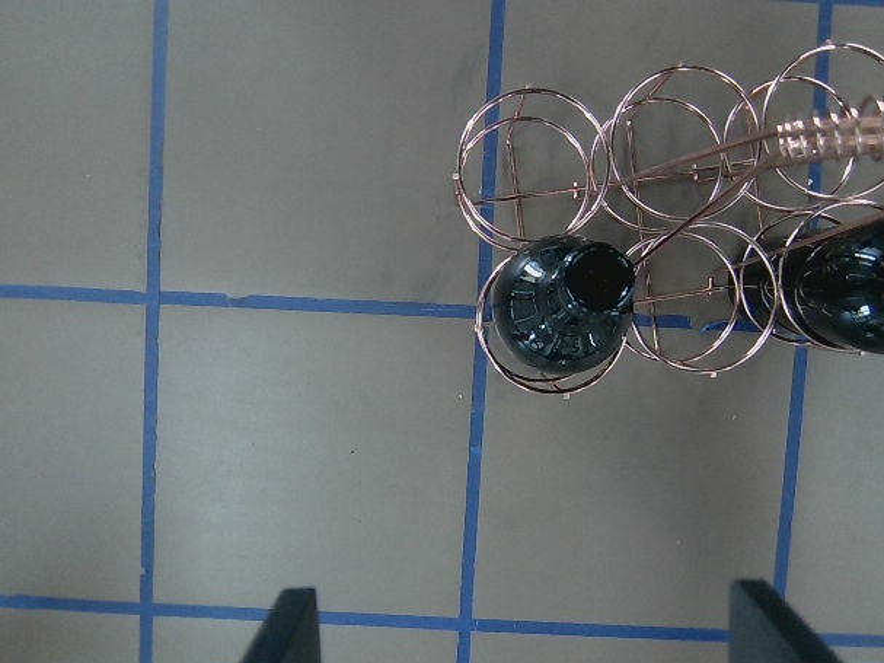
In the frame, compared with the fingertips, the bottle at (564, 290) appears higher.
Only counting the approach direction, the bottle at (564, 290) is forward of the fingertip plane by 92 mm.
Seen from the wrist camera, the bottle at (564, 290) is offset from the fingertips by 22 mm to the right.
